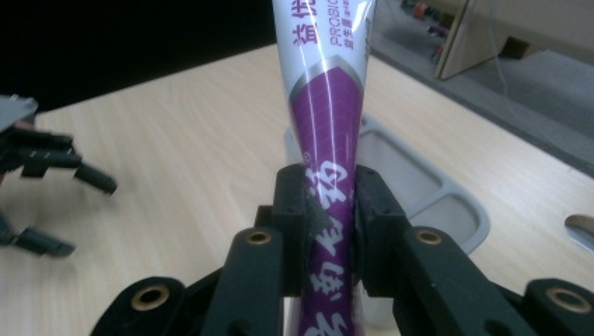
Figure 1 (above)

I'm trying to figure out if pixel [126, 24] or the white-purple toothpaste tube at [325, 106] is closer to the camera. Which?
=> white-purple toothpaste tube at [325, 106]
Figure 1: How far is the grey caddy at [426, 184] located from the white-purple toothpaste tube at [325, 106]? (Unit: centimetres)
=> 16.1
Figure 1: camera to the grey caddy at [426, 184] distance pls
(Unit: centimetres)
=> 22.3
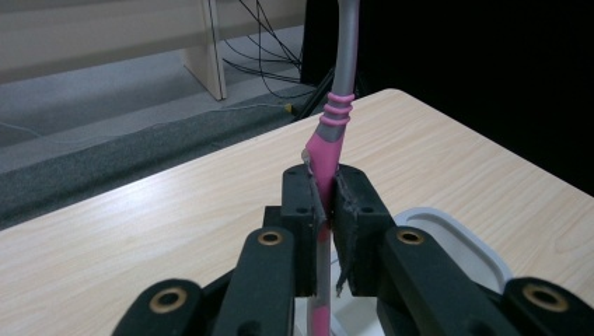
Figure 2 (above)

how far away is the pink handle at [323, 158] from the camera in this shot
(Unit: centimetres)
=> 9.7
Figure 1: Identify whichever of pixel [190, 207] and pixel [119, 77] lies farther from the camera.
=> pixel [119, 77]
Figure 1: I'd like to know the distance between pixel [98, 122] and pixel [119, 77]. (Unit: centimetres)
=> 17.0
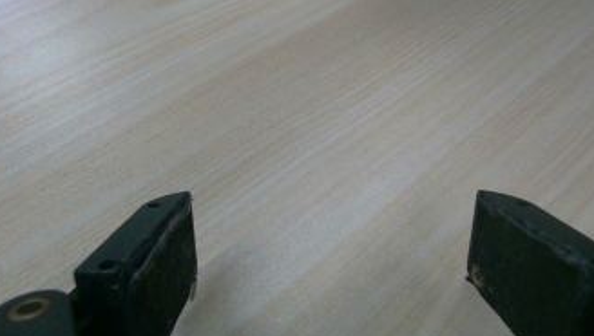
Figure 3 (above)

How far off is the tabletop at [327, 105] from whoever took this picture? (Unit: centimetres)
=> 14.9
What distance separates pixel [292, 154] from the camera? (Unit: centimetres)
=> 13.7
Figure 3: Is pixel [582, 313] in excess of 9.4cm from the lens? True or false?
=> false
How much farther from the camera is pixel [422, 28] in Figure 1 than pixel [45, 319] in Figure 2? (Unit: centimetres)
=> 191.8
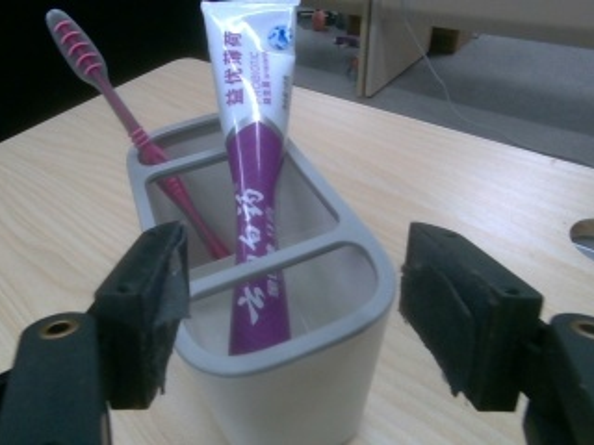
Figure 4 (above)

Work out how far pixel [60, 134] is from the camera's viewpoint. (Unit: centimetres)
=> 43.4
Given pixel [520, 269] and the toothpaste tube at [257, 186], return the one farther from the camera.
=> pixel [520, 269]
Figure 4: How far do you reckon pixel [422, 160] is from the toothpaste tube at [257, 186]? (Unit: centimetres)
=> 24.7
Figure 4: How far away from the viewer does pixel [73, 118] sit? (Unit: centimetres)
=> 46.1
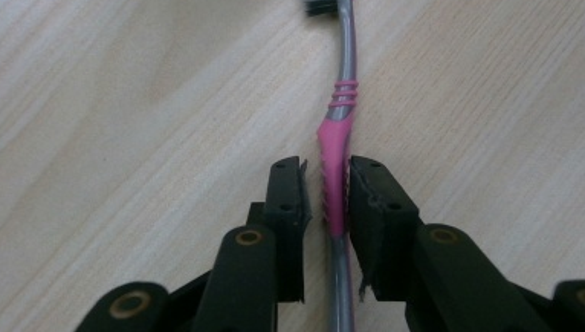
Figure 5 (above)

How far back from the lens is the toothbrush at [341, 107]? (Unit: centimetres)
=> 10.0
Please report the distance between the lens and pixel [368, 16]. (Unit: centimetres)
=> 12.2
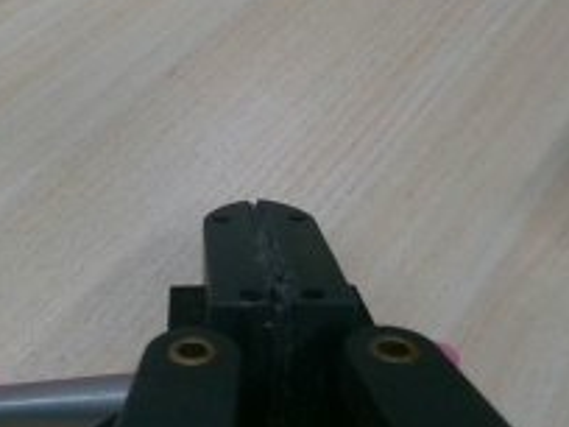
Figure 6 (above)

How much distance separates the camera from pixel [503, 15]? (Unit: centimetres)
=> 16.2
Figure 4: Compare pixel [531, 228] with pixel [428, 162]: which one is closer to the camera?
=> pixel [531, 228]
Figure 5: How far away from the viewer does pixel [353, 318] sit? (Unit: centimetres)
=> 10.9
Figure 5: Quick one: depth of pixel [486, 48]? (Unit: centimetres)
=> 12.0
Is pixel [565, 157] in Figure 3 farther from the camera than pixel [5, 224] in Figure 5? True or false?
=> true
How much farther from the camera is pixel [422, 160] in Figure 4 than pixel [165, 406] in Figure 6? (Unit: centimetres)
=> 31.3
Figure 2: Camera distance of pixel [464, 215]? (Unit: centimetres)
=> 36.4
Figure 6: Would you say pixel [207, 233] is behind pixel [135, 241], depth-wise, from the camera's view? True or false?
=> false
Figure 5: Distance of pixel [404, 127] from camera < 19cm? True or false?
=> true
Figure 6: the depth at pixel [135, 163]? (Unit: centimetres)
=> 12.6
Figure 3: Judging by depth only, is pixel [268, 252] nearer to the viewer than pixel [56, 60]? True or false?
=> true
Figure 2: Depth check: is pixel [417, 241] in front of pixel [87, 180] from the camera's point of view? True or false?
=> true
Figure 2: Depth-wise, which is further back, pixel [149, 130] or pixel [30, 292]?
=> pixel [149, 130]
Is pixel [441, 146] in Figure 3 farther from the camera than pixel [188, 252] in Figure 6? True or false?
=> true
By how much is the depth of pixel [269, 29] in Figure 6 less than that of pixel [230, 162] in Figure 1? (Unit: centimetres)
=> 22.7
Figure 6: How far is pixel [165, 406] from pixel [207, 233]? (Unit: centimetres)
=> 3.7
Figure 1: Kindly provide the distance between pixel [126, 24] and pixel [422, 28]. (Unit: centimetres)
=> 217.9
